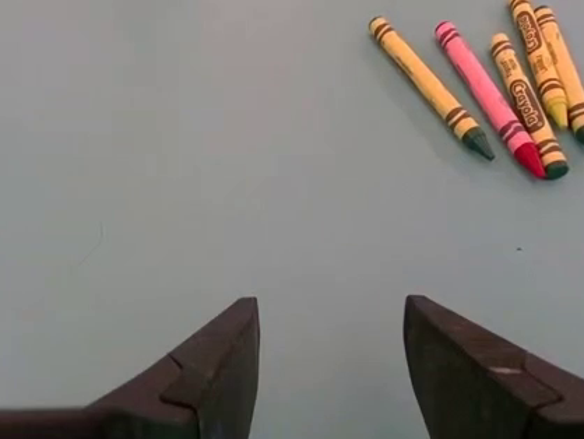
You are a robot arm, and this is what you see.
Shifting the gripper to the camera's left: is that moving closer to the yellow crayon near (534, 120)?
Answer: No
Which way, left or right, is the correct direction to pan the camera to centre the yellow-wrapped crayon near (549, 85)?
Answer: Right
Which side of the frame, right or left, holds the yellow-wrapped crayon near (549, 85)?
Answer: Right
